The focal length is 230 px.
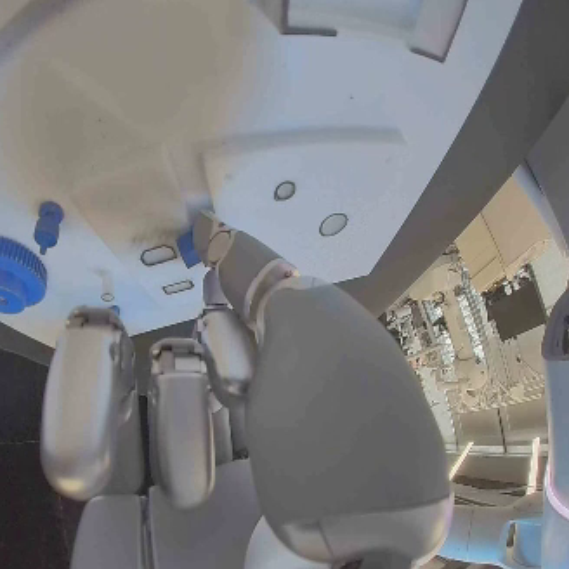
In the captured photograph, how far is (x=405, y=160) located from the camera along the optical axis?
0.137 m

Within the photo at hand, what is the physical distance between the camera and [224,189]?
4.61 inches

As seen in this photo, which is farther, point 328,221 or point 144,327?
point 144,327

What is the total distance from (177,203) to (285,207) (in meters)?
0.063

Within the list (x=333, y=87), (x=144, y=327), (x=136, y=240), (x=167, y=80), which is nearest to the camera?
(x=167, y=80)

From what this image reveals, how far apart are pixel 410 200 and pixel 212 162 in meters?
0.155

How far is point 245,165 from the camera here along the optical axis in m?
0.110

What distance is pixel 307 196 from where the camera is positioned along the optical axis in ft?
0.457

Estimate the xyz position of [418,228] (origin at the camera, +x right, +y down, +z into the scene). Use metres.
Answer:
(0.141, -0.050, 0.224)

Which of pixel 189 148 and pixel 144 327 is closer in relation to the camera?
pixel 189 148

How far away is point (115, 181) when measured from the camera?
8.8 cm

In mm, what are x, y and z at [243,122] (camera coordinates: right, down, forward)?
(-18, -60, 98)

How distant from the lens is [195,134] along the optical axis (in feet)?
0.311

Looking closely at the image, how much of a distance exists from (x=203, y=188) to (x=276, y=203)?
43 mm

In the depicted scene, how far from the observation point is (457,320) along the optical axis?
225.8 cm

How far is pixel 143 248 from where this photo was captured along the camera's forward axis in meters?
0.127

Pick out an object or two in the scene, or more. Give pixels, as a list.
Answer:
- blue gear (0, 271)

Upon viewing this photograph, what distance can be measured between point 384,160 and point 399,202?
52mm
